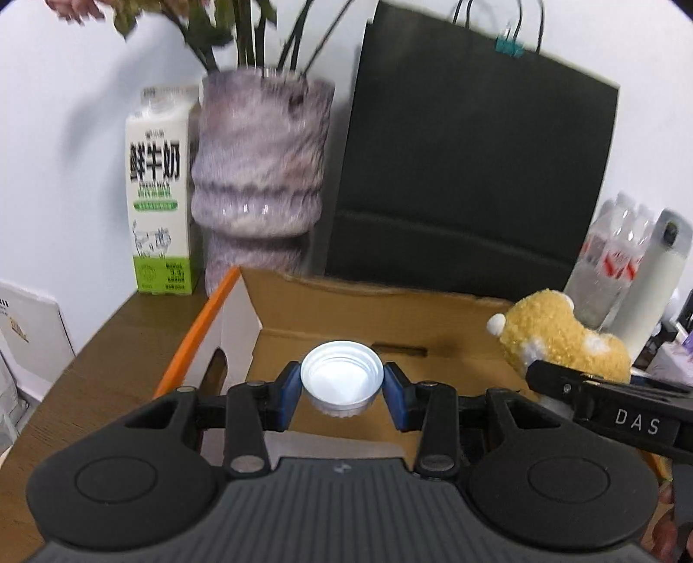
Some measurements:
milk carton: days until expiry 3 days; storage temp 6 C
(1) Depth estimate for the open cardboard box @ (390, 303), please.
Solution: I'd estimate 0.295 m.
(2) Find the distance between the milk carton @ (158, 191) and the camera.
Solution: 0.281 m from the camera.
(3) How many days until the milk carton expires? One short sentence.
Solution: The milk carton expires in 3 days.
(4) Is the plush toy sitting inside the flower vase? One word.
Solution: No
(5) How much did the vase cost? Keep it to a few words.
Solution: Can't tell from the photo.
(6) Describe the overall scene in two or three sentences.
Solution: A black gripper is in the foreground, with a small round white object between its fingertips and an open cardboard box just beyond. Behind the box are a carton, a marbled vase of flowers and a large black bag against a pale wall. A yellow plush toy and some clear plastic bottles are off to the right.
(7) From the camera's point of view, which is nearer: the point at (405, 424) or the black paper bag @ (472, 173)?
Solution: The point at (405, 424) is the nearer one.
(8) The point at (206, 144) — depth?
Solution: 0.244 m or so.
